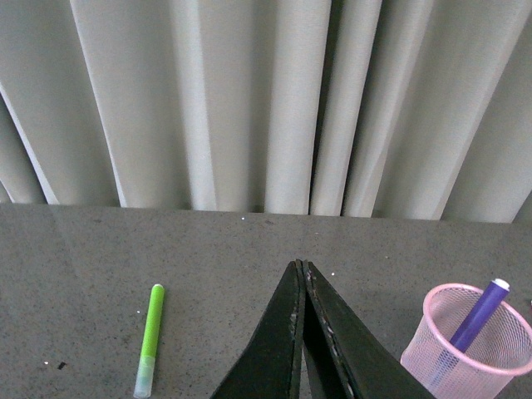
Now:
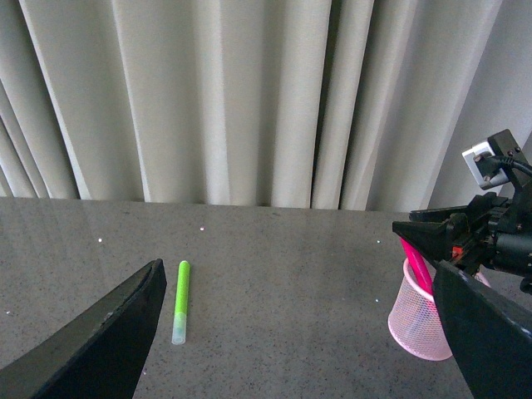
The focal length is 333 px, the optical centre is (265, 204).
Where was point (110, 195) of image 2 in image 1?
[82, 199]
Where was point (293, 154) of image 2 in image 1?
[289, 154]
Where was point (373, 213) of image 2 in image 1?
[381, 220]
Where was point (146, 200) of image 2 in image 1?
[122, 205]
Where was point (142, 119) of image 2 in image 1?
[110, 113]
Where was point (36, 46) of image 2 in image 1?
out of view
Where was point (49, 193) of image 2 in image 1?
[10, 197]
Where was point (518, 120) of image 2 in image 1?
out of view
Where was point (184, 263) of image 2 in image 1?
[158, 287]
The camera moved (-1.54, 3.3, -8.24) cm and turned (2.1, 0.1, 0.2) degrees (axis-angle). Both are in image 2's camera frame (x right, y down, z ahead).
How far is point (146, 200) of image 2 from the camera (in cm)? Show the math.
In image 1: (122, 205)
Lens distortion: small
Corrected for the turn = (122, 205) rotated by (-2.1, -0.1, -0.2) degrees = (121, 218)
Disparity in x = 121 - 146 = -25 px
Pixels from centre = 121 - 265 = -144 px
Depth = (focal length · move right - pixels from centre · move ahead) / disparity = (333 · (-1.54) - (-144) · (-8.24)) / (-25) = (-512.82 - 1186.56) / (-25) = -1699.38 / (-25) = 68.0 cm
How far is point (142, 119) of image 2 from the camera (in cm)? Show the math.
In image 1: (110, 113)
Lens distortion: small
Corrected for the turn = (110, 113) rotated by (-2.1, -0.1, -0.2) degrees = (110, 126)
Disparity in x = 110 - 142 = -32 px
Pixels from centre = 110 - 265 = -155 px
Depth = (focal length · move right - pixels from centre · move ahead) / disparity = (333 · (-1.54) - (-155) · (-8.24)) / (-32) = (-512.82 - 1277.2) / (-32) = -1790.02 / (-32) = 55.9 cm
